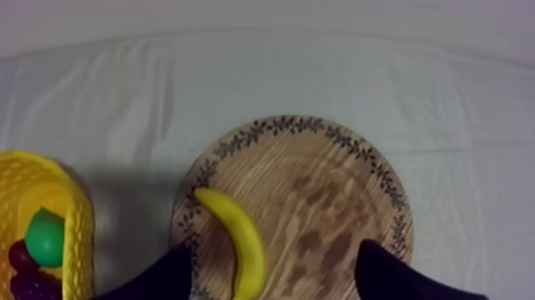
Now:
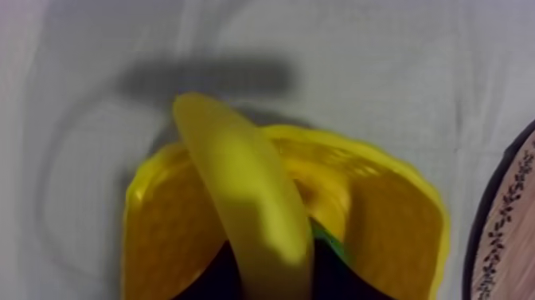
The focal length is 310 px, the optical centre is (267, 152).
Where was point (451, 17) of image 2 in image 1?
[154, 92]
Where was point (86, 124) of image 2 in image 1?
out of view
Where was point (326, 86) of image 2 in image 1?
[71, 155]
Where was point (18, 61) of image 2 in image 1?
out of view
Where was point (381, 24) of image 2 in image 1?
[105, 109]
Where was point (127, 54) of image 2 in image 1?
out of view
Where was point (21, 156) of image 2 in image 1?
out of view
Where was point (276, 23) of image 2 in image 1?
[50, 120]
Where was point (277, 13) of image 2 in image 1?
[51, 114]
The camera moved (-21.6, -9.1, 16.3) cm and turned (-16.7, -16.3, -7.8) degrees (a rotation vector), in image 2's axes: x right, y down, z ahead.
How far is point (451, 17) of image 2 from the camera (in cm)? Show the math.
Same point in image 1: (154, 92)
Lens distortion: too large to triangulate
Estimated depth ≈ 25.6 cm
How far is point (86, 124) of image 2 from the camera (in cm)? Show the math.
Same point in image 1: out of view, so can't triangulate
Estimated depth ≈ 30.6 cm
